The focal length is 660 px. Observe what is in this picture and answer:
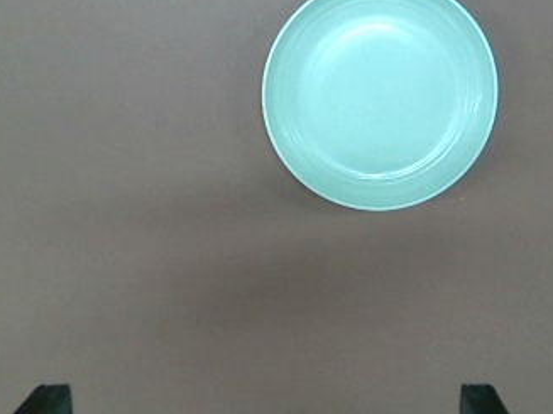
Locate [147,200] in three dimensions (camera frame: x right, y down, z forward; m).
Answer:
(-0.114, -0.007, 0.592)

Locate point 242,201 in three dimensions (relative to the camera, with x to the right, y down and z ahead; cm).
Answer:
(-3.0, -0.5, 59.0)

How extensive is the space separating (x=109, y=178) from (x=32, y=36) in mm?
137

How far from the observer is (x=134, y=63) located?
562mm

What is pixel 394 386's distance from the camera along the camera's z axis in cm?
63.0

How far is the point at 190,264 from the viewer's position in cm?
60.6

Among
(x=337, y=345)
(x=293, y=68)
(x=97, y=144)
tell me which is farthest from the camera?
(x=337, y=345)

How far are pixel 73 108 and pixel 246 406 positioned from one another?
31.8 cm

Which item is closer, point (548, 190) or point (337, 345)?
point (548, 190)

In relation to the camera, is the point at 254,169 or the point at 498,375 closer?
the point at 254,169

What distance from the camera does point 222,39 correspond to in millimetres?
555

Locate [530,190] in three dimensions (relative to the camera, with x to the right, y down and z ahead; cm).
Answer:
(22.8, -1.5, 57.9)

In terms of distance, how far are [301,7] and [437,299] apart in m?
0.29

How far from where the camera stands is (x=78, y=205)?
0.60 m

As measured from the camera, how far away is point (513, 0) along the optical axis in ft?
1.76

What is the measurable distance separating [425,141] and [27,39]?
0.35m

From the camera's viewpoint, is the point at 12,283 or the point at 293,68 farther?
the point at 12,283

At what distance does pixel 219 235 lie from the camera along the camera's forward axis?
598 millimetres

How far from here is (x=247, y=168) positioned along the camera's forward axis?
22.91 inches

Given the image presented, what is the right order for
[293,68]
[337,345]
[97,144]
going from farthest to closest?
[337,345]
[97,144]
[293,68]

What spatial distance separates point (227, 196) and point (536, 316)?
308mm

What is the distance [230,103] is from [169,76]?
0.188ft

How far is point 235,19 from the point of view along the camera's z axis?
0.55m
